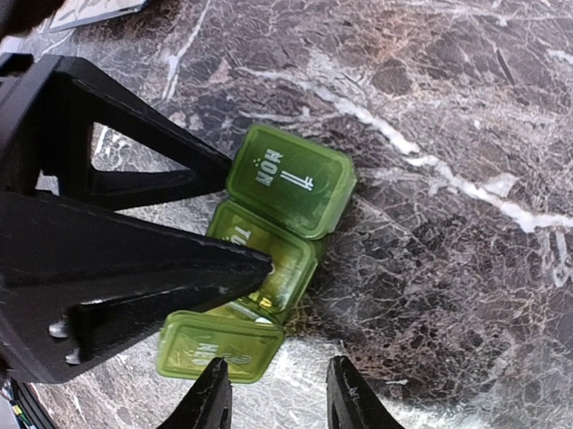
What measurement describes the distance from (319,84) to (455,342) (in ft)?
0.39

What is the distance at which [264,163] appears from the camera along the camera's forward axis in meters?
0.10

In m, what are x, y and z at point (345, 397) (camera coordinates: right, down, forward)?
(0.016, 0.050, 0.073)

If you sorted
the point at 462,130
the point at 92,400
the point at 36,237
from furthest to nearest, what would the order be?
1. the point at 92,400
2. the point at 462,130
3. the point at 36,237

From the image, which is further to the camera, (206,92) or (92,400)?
(92,400)

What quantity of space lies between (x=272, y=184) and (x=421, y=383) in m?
0.10

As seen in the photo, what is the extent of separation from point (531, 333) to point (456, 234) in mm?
51

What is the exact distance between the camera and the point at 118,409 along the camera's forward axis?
6.62 inches

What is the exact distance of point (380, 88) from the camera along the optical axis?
0.373 feet

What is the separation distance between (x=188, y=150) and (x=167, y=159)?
53 mm

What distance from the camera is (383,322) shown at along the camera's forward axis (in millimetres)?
109

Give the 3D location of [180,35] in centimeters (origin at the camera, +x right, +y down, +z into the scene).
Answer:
(-6.4, -11.0, 16.0)

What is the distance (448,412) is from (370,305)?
58mm

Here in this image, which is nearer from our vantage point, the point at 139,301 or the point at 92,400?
the point at 139,301

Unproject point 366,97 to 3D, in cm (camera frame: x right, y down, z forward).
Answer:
(3.2, -4.7, 11.6)

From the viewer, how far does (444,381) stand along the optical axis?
0.318 ft

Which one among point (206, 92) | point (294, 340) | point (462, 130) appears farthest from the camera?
point (206, 92)

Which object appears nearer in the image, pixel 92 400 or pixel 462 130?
pixel 462 130

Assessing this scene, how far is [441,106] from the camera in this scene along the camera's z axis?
10.4cm

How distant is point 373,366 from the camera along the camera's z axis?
0.11m

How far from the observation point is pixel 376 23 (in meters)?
0.12

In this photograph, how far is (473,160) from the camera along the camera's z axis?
0.10 m

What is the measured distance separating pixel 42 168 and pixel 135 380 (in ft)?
0.46
